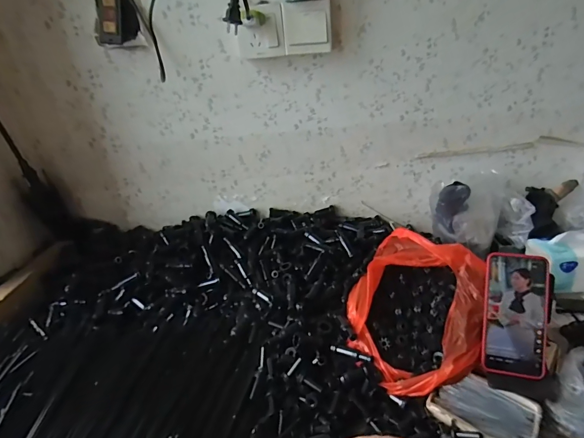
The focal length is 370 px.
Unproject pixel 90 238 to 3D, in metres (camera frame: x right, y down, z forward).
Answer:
(-0.460, 0.044, 0.876)

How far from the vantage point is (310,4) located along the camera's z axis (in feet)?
2.099

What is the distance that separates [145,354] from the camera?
1.981 feet

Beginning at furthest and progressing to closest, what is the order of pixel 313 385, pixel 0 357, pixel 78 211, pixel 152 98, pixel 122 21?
pixel 78 211 > pixel 152 98 > pixel 122 21 > pixel 0 357 > pixel 313 385

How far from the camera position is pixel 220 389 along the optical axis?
53.9cm

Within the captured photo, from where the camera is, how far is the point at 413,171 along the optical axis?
2.666 ft

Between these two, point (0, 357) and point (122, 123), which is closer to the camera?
point (0, 357)

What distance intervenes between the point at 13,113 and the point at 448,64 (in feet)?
2.975

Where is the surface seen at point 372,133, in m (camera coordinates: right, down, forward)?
(0.174, -0.184, 0.778)

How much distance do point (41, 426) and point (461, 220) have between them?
74.3 centimetres

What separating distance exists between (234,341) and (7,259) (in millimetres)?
516

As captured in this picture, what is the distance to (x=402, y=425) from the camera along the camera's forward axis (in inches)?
18.79

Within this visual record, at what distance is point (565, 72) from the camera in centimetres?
70.0

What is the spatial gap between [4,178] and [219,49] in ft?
1.682

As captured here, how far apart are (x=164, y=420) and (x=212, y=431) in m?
0.070

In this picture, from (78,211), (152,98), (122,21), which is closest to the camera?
(122,21)

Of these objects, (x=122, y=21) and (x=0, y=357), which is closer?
(x=0, y=357)

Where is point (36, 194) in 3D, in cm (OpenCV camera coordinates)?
(-54.5, -5.3, 82.5)

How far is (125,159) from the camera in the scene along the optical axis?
0.838m

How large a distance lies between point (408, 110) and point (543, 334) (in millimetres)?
483

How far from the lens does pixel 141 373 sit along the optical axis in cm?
57.2

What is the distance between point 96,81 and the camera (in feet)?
2.505

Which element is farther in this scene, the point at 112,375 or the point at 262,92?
the point at 262,92
